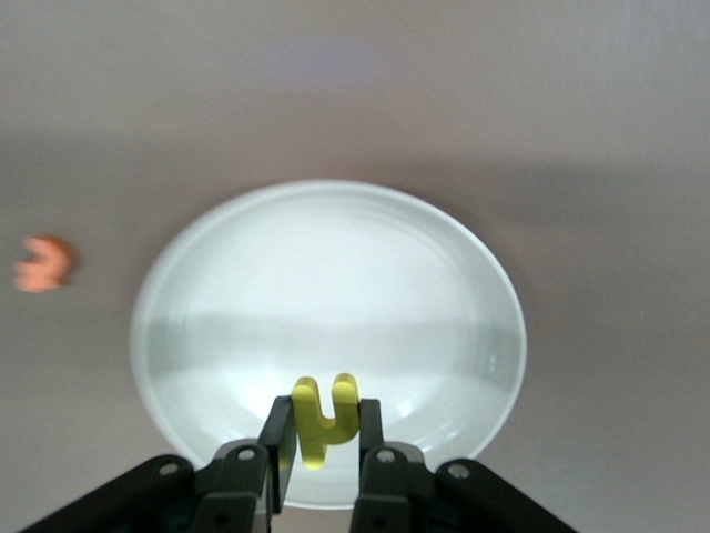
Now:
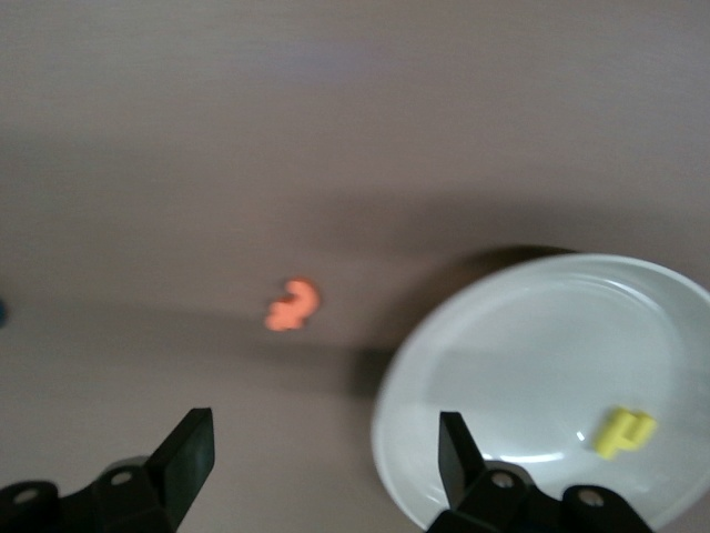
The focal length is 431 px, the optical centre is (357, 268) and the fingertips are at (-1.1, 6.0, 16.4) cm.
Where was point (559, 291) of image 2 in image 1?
[303, 231]
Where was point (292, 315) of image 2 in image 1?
[43, 274]
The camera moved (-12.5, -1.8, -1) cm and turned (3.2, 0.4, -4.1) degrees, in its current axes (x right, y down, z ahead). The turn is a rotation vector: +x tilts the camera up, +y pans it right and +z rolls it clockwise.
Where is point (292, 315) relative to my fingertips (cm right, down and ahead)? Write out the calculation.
In image 1: (43, 274)
Lens distortion: small
Corrected for the turn = (43, 274) rotated by (-3.2, -0.4, 4.1) degrees = (38, 275)
Disparity in x = 38 − 292 = -254 px
Pixels from centre = 38 − 357 = -319 px
Depth = (focal length × move right − pixels from centre × move ahead) ÷ disparity = (431 × (-12.5) − (-319) × (-1)) ÷ (-254) = (-5387.5 − 319) ÷ (-254) = -5706.5 ÷ (-254) = 22.5 cm
Right of the camera = (x − centre x) × depth ÷ focal length = (292 − 357) × 22.5 ÷ 431 = -3.4 cm
Down from the camera = (y − centre y) × depth ÷ focal length = (315 − 268) × 22.5 ÷ 431 = 2.5 cm
Offset = (right, down, depth) − fingertips = (-3.4, 2.5, 22.5) − (-1.1, 6.0, 16.4) = (-2.3, -3.5, 6.1) cm
Is that point where the fingertips would close? no
